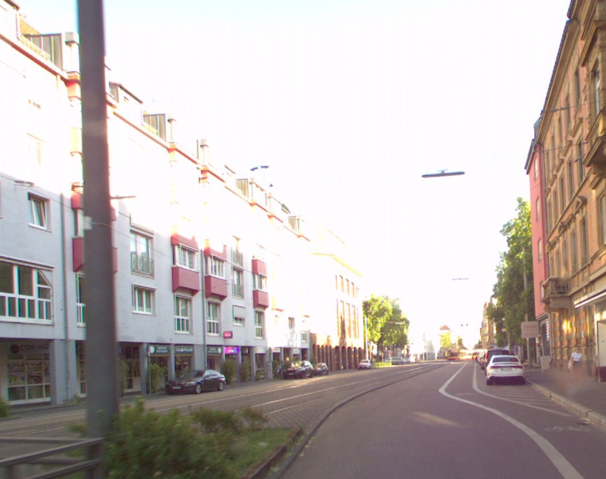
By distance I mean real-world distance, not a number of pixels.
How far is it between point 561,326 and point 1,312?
2752cm

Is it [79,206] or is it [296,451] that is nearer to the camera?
[79,206]

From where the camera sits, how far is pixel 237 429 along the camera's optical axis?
874cm

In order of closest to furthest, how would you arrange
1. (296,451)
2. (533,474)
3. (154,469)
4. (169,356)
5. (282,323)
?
(154,469) → (533,474) → (296,451) → (169,356) → (282,323)

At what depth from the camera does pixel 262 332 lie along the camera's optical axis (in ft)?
166

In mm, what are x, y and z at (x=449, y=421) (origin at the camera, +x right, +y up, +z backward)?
(3343, -4100, -11277)

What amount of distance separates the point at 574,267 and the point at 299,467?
22384mm

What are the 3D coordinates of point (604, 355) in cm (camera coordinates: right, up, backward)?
(1240, -446, -1900)

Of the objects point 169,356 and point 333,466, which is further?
point 169,356

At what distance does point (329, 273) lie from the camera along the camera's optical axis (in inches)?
2923

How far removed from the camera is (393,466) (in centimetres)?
682

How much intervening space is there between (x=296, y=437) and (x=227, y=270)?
3690cm

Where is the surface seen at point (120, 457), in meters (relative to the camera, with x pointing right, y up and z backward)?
(-1.36, -1.66, -4.26)

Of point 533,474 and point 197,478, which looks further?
point 533,474

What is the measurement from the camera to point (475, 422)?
1092 centimetres

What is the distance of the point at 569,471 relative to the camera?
5.72 meters

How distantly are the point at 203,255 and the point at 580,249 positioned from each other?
89.4ft

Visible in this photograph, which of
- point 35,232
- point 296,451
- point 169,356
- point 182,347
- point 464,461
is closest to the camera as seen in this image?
point 464,461

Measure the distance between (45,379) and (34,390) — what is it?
0.76 metres

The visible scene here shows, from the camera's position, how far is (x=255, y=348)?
158 feet

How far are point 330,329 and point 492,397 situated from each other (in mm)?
55651

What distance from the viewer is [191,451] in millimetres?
5279

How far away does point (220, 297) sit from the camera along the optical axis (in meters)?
43.3
